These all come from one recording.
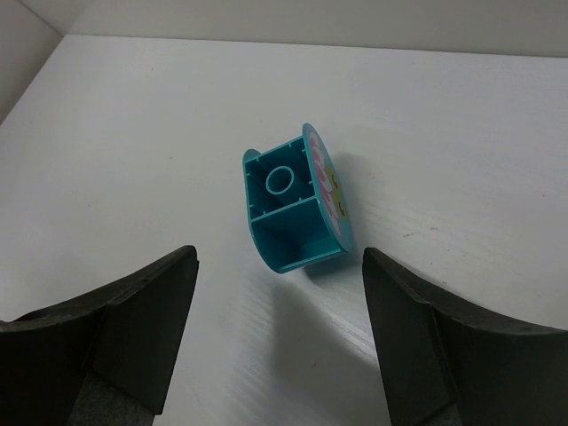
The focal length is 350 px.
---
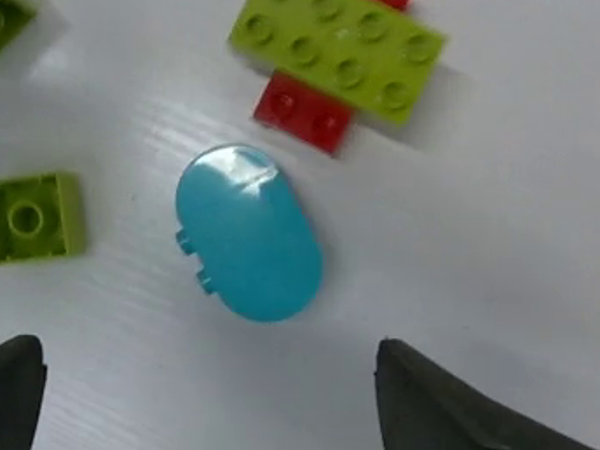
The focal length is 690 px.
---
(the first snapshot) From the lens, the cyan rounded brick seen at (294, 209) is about 13 centimetres away.
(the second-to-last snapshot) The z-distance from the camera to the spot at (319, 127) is 20 centimetres.
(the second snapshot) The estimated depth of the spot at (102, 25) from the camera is 26 centimetres.
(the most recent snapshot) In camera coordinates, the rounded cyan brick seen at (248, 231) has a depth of 23 centimetres.
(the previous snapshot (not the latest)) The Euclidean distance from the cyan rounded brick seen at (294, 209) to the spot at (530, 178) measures 9 centimetres.
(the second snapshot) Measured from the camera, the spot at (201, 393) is 26 centimetres away.
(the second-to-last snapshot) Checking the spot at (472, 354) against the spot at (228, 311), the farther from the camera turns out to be the spot at (228, 311).
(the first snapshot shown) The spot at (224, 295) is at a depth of 18 centimetres.
